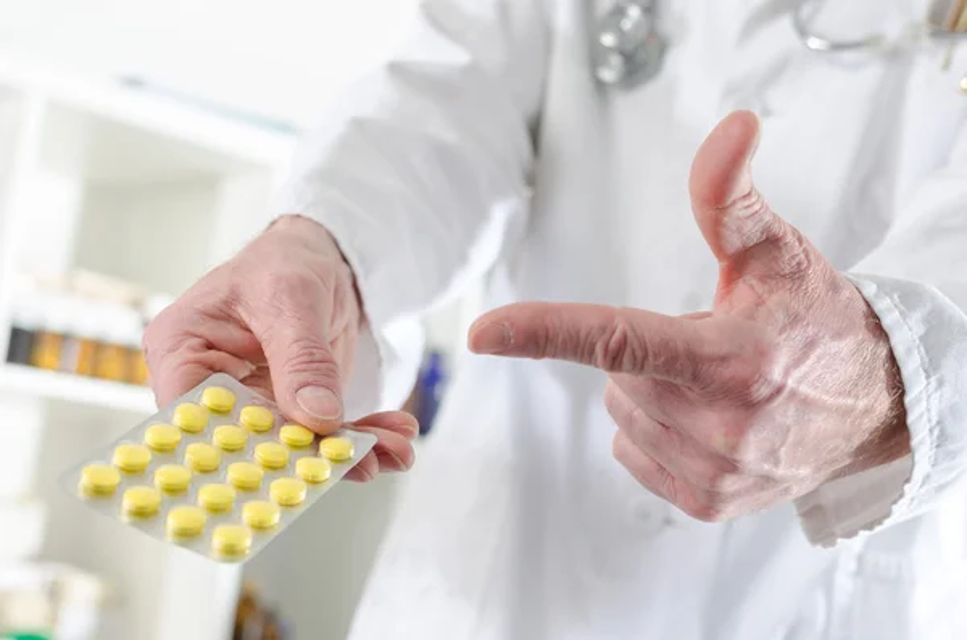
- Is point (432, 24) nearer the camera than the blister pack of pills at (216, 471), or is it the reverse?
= blister pack of pills at (216, 471)
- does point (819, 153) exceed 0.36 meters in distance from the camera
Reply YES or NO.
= YES
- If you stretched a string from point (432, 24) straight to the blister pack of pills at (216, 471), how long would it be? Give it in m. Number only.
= 0.297
